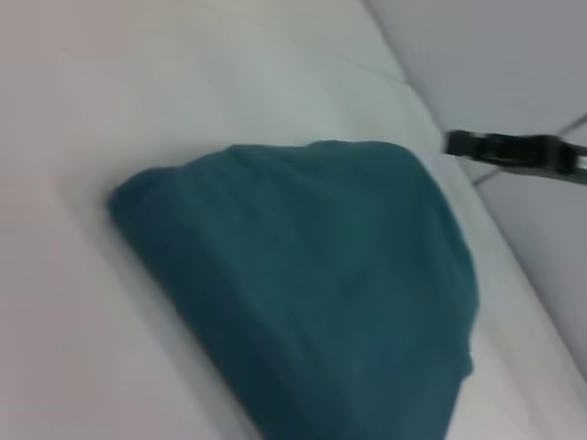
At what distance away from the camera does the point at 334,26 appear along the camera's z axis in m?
0.70

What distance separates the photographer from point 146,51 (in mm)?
362

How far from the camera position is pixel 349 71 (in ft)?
2.15

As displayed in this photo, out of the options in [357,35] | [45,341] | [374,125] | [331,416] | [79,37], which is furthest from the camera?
[357,35]

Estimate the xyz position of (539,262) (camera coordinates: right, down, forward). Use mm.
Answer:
(341, 54, 761)

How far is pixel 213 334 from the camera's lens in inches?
10.42

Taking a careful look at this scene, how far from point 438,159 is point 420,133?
0.04 metres

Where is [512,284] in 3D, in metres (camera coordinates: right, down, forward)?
(0.282, 0.078, 0.706)

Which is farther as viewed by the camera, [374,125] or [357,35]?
[357,35]

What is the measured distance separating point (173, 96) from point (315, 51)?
283mm

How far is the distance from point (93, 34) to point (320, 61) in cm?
30.9

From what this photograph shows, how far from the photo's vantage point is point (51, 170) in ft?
0.84

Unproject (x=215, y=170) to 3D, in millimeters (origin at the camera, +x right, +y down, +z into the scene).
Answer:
(-37, -27, 289)

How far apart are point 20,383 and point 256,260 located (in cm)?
11.5

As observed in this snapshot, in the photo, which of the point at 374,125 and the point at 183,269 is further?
the point at 374,125

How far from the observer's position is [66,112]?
0.28 meters

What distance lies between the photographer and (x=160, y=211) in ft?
0.85

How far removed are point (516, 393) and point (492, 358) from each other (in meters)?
0.04

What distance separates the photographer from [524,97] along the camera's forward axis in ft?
2.47

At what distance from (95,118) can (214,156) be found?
6.5cm

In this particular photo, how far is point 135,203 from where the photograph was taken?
263 mm

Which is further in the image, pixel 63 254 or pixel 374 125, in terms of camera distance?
pixel 374 125

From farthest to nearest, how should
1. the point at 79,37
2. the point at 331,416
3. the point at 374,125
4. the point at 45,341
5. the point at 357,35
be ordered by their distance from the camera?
the point at 357,35 > the point at 374,125 > the point at 79,37 > the point at 331,416 > the point at 45,341
